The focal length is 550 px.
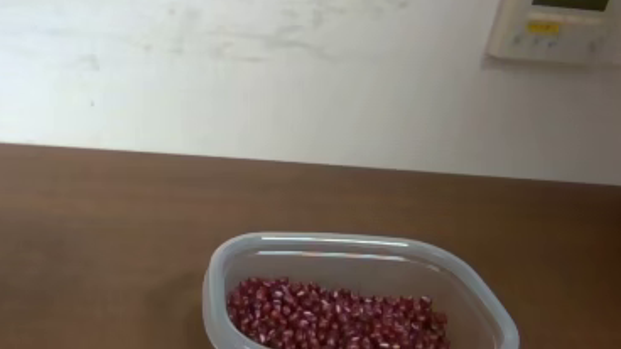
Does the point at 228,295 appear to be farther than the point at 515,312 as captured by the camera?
No

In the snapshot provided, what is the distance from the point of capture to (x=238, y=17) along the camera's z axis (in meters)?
0.570

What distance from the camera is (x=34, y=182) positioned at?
1.646 ft

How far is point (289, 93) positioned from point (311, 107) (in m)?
0.030

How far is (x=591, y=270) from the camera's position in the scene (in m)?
0.531

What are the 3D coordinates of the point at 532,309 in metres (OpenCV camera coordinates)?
(0.174, 0.108, 0.456)

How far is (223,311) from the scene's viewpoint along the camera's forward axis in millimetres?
264

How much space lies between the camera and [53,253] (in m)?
0.402

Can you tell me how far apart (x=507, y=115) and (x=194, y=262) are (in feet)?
1.396

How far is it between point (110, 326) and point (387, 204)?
32.8 cm

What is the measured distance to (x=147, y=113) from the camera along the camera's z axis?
1.939 ft

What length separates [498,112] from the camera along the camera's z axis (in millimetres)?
674

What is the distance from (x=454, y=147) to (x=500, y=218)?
11.6cm

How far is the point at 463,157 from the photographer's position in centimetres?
69.2

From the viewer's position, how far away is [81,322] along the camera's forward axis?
0.339 m

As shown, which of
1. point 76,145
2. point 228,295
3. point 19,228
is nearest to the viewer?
point 228,295

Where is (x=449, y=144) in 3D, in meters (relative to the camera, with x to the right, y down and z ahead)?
(0.160, -0.034, 0.680)

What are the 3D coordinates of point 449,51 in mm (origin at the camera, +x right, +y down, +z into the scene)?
(146, -131, 632)

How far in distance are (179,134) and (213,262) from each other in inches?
13.21

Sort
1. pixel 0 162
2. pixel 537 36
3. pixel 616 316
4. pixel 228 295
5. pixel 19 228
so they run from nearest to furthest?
pixel 228 295
pixel 19 228
pixel 616 316
pixel 0 162
pixel 537 36

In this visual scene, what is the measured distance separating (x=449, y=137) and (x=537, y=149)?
11.4 cm

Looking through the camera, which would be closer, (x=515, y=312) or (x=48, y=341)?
(x=48, y=341)

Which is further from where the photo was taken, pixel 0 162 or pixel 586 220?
pixel 586 220
